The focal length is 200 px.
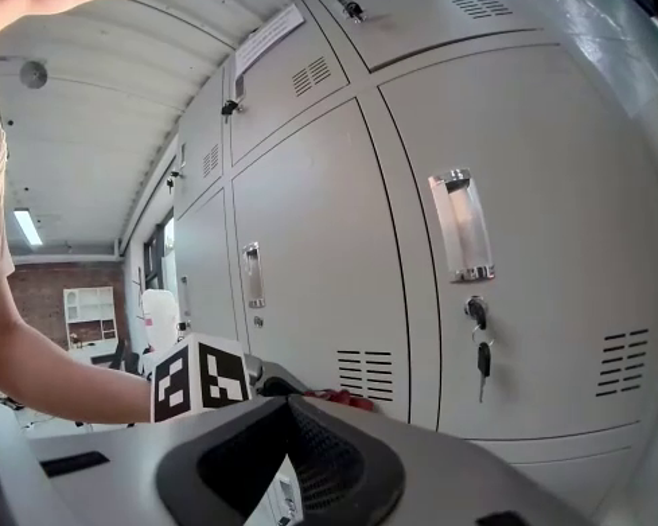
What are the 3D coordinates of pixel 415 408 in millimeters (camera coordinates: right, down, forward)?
(101, 153, 186)

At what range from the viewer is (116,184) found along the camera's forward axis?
1.665m

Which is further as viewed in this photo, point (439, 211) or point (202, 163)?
point (202, 163)

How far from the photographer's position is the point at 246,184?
1.111 feet

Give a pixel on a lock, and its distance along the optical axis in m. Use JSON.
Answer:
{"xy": [475, 307], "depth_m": 0.170}

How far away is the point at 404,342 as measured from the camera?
0.202 metres

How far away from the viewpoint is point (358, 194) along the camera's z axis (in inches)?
9.38

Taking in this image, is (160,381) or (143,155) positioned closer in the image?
(160,381)

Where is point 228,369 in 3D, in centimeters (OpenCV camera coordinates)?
(-8.0, 8.5, 13.5)

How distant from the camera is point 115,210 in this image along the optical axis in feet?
6.671

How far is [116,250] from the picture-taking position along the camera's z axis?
2.632 meters

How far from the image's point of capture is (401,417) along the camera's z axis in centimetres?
19.1

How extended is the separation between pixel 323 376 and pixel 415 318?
0.139 meters

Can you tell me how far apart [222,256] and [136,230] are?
3456mm

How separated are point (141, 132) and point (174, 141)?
0.392 meters

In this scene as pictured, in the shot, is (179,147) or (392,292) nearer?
(392,292)

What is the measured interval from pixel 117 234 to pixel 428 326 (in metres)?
4.686

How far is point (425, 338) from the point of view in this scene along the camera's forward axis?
193 millimetres
